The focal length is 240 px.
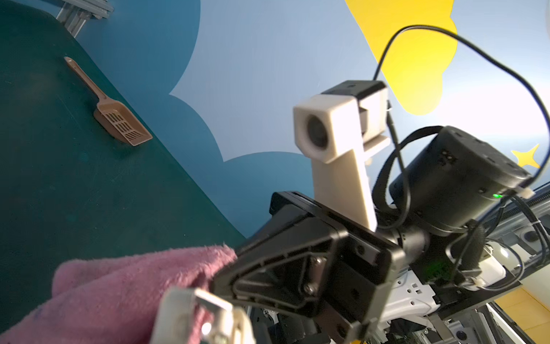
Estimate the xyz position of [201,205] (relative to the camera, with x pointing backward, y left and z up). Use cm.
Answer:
(-56.9, 18.1, -7.8)

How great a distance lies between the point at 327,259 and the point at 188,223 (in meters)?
0.398

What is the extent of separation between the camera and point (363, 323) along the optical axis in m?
0.159

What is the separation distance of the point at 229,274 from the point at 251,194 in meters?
0.533

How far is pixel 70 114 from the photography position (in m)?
0.385

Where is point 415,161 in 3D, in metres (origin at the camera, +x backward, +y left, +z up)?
(-0.218, -0.115, 0.006)

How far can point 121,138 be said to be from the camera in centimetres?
44.3

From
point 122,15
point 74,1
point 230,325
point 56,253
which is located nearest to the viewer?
point 230,325

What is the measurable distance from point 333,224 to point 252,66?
49.0 centimetres

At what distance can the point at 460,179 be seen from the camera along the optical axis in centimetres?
19.1

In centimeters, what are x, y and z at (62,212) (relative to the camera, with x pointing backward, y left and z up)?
(-28.3, 27.8, -4.9)

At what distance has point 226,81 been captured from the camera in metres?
0.583

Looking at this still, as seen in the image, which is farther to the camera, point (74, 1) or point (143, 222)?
point (74, 1)

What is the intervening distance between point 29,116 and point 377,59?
64.2cm

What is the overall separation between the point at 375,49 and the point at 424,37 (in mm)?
95

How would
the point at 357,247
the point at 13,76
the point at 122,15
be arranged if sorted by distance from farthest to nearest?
the point at 122,15
the point at 13,76
the point at 357,247

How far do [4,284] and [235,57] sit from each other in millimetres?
531

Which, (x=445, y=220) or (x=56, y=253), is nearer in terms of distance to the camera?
(x=445, y=220)

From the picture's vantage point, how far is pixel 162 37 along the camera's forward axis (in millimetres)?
555

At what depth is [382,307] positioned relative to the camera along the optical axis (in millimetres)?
161

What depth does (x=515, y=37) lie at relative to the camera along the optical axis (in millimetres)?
560

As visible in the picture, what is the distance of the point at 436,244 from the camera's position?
0.211m
